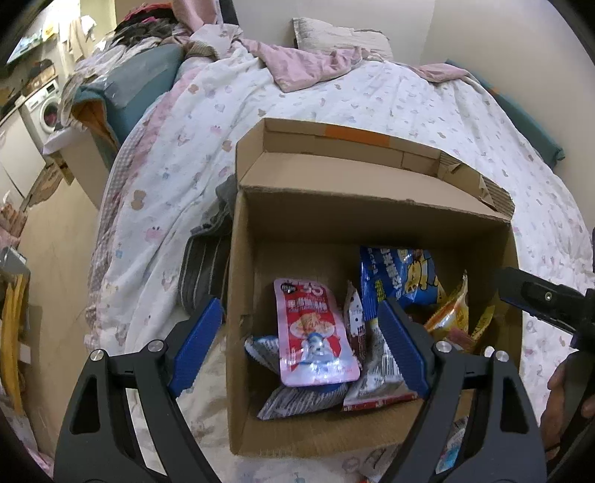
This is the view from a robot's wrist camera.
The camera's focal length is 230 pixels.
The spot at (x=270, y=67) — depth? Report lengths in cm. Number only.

54.6

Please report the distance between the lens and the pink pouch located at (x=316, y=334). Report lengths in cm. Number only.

17.3

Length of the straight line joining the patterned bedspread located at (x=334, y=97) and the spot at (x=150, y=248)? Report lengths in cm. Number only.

54.6

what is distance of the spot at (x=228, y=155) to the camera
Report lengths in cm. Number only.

36.6

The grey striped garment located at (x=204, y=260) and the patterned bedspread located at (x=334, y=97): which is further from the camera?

patterned bedspread

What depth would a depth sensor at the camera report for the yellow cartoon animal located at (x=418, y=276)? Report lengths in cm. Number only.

21.3

